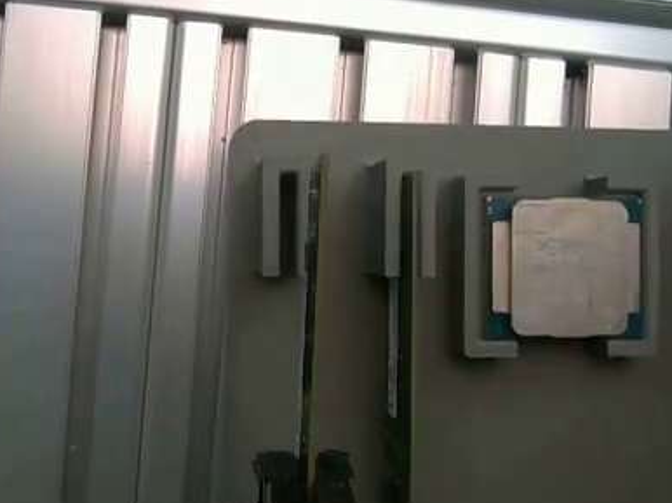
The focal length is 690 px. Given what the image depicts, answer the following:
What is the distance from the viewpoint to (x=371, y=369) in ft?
0.74

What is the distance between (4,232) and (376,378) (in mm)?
130

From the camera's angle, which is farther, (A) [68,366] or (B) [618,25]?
(B) [618,25]

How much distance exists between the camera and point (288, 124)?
8.83 inches

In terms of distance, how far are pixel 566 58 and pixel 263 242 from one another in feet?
0.42

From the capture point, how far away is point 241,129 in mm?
222

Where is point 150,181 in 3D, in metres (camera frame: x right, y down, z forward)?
(-0.061, -0.023, 0.221)

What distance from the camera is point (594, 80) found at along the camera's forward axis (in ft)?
0.81

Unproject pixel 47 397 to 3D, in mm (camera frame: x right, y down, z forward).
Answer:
(-93, 47, 214)

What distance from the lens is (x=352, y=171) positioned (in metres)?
0.23

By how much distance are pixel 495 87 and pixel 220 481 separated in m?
0.16

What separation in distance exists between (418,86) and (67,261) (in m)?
0.13

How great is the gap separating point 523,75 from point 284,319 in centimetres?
11.8

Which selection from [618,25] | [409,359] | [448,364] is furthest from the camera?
[618,25]

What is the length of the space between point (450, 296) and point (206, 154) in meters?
0.09

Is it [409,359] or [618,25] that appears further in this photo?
[618,25]

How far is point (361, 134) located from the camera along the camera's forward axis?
227 mm

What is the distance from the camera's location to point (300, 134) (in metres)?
0.22

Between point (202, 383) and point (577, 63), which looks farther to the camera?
point (577, 63)

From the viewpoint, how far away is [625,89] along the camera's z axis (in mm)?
250

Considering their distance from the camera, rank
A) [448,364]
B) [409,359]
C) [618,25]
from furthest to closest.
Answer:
[618,25], [448,364], [409,359]

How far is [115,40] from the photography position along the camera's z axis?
222 millimetres

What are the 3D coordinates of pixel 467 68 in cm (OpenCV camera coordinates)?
(4.5, -6.3, 24.1)
